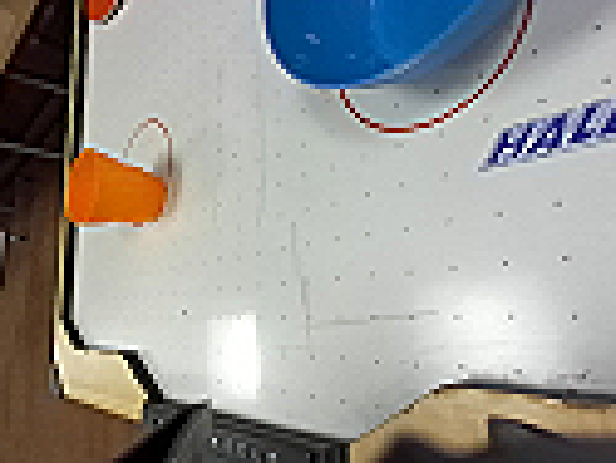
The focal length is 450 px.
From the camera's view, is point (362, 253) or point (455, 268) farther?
point (362, 253)

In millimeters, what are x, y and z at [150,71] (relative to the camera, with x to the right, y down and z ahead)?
(-195, -198, 538)

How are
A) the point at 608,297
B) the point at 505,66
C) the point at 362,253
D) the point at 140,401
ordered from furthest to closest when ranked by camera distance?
1. the point at 140,401
2. the point at 362,253
3. the point at 505,66
4. the point at 608,297

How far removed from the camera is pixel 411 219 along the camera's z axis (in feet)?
0.870

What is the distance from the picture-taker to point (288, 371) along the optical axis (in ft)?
1.040

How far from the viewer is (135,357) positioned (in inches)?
18.37

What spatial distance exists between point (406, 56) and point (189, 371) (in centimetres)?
31.5

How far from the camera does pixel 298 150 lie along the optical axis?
340mm

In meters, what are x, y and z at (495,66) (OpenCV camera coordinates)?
(0.098, -0.088, 0.242)

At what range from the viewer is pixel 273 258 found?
34.5cm

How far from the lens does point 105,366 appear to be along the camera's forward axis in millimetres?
487

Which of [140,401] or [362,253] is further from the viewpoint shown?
[140,401]

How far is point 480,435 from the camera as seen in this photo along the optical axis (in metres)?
0.209

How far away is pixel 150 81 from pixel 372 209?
1.255 feet

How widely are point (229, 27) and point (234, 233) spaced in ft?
0.677

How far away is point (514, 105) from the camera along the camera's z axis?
0.232 meters

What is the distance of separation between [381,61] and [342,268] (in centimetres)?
13.5

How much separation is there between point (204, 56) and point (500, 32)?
305mm

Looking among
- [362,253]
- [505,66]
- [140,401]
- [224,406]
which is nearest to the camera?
[505,66]

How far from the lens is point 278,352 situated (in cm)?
32.6

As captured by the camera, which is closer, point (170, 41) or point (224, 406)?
point (224, 406)

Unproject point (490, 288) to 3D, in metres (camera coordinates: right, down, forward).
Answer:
(0.091, 0.029, 0.230)

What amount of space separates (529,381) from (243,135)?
0.285 metres
